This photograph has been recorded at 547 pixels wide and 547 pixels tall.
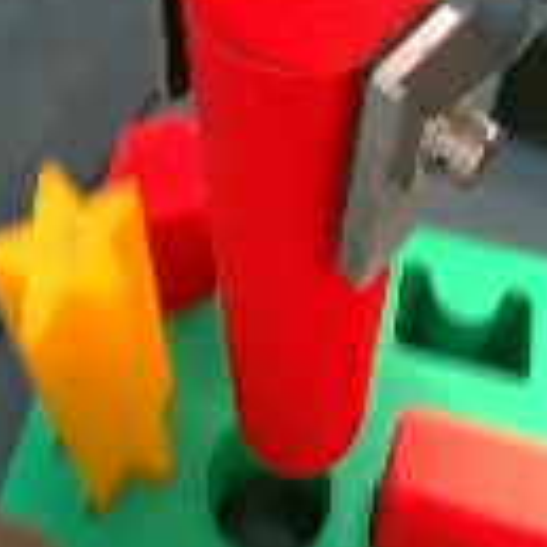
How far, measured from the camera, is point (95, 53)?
425 mm

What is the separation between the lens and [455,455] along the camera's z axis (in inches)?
9.18

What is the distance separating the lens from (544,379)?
305mm

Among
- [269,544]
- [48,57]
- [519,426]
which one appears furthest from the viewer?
[48,57]

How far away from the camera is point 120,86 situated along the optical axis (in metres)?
0.435

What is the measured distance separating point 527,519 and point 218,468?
0.132m

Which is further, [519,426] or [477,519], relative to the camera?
[519,426]

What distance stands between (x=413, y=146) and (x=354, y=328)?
0.222 ft

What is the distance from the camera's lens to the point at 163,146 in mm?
299

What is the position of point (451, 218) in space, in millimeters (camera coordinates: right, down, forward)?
(108, -25, 411)

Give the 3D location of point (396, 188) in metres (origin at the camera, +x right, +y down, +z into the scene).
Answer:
(0.022, -0.011, 0.121)

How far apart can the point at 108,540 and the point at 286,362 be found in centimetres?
13.4

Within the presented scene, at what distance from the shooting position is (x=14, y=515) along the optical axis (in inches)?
10.78

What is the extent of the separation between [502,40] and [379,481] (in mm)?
190

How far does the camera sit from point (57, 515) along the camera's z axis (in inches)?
10.79

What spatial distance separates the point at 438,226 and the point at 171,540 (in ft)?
0.733

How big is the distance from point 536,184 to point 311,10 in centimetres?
33.9

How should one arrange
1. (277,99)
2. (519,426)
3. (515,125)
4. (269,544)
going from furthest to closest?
(515,125)
(269,544)
(519,426)
(277,99)

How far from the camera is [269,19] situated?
12.2 centimetres

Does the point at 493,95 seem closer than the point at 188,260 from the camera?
No

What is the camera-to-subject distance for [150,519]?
0.274 meters

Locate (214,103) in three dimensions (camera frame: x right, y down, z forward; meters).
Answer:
(-0.012, -0.025, 0.131)

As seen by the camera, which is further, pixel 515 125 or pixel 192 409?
pixel 515 125
